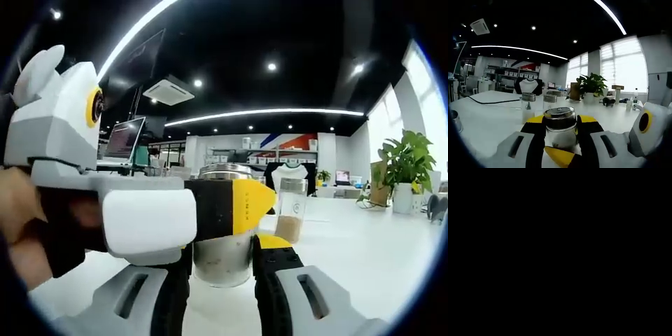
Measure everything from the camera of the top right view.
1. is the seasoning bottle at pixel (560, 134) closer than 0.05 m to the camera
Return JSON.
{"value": false}
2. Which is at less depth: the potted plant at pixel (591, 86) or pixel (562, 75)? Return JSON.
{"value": "potted plant at pixel (591, 86)"}
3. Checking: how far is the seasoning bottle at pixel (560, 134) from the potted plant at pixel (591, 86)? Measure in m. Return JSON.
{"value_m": 0.79}
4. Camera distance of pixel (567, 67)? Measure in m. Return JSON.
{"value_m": 4.51}
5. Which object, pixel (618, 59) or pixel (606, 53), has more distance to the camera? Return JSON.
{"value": "pixel (606, 53)"}
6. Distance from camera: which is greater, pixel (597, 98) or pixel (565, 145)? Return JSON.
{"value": "pixel (597, 98)"}
